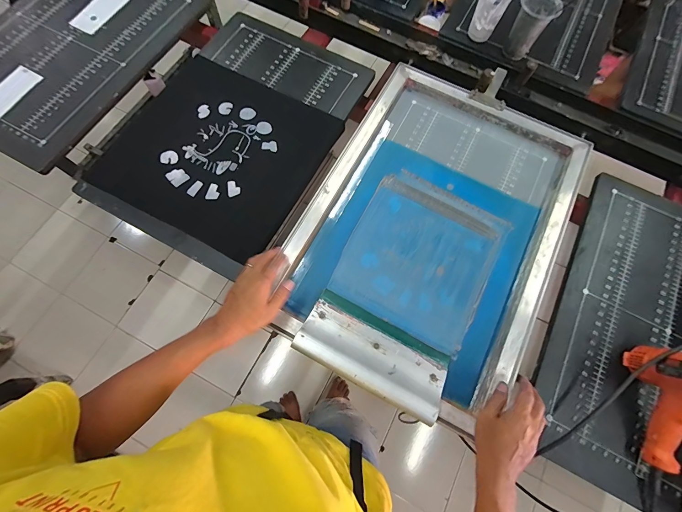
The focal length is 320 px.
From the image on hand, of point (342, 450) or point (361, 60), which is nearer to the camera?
point (342, 450)

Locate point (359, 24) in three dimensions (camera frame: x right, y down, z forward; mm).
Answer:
(48, -615, 843)

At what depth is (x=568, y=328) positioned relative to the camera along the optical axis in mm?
595

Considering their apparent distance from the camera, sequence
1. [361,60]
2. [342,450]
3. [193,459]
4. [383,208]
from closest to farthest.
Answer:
1. [193,459]
2. [342,450]
3. [383,208]
4. [361,60]

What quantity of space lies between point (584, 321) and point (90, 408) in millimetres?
801

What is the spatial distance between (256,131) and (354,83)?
0.270 metres

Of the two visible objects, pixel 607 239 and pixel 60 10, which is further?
pixel 60 10

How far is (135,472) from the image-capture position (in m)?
0.249

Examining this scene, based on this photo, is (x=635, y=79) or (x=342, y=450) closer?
(x=342, y=450)

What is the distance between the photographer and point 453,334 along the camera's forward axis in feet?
1.897

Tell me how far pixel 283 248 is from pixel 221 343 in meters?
0.203

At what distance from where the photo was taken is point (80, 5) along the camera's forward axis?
824 mm

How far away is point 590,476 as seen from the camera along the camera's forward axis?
21.02 inches

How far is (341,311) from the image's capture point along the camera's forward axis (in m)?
0.565

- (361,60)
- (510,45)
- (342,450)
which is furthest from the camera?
(361,60)

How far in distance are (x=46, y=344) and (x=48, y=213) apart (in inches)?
28.16

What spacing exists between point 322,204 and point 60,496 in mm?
514

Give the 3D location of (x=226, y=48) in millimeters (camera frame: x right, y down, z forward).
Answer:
(-286, -519, 790)

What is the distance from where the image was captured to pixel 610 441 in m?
0.540

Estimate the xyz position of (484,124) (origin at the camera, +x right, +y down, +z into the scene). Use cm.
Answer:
(33.2, -30.5, 73.1)

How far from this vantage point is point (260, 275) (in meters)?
0.496

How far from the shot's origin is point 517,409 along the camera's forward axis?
17.57 inches

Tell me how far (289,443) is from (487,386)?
35.4cm
